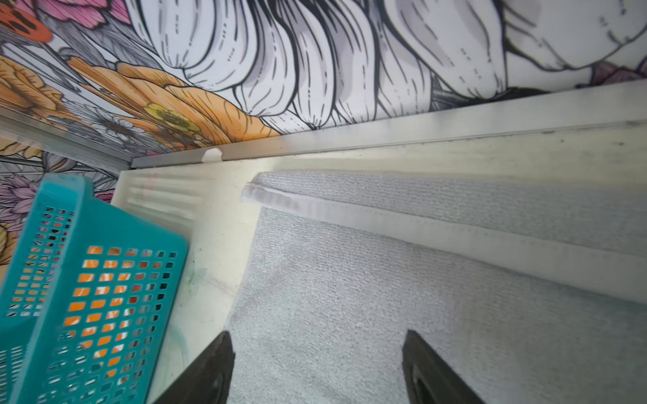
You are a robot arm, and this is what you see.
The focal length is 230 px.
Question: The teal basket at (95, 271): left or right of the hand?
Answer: Left.

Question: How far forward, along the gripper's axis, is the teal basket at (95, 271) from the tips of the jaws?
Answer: 8.6 centimetres.

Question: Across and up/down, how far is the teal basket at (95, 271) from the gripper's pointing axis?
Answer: Left by 18.0 centimetres, then down by 3.5 centimetres.

